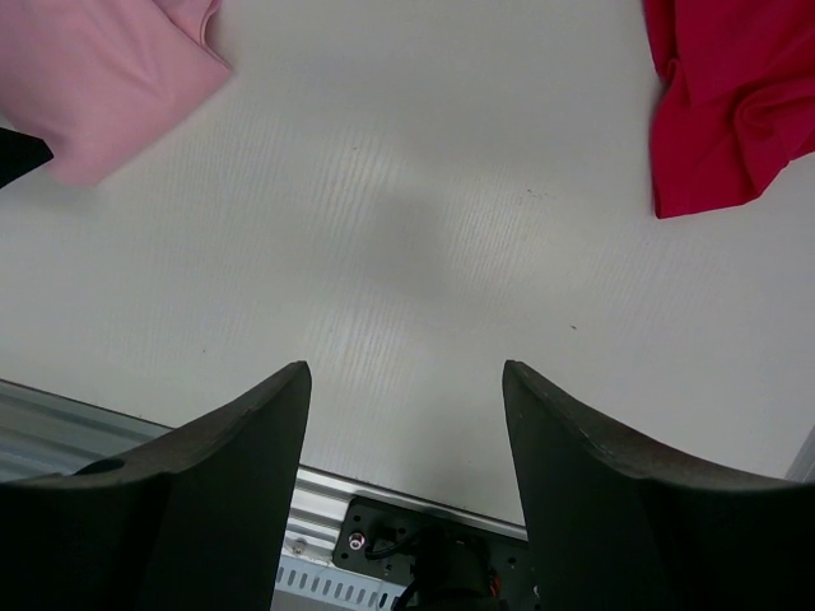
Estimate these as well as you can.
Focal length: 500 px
The sideways correction needed to align the end effector with the light pink cloth t-shirt at <99, 75> is 20 centimeters left.
The lateral shift required before the jaws line up with the crimson red cloth t-shirt at <734, 60> is 21 centimeters right.
The light pink cloth t-shirt at <99, 75> lies ahead of the gripper tips, along the gripper axis, by 24 centimeters.
Counting only the direction the gripper points, the crimson red cloth t-shirt at <734, 60> is ahead of the jaw tips by 24 centimeters.
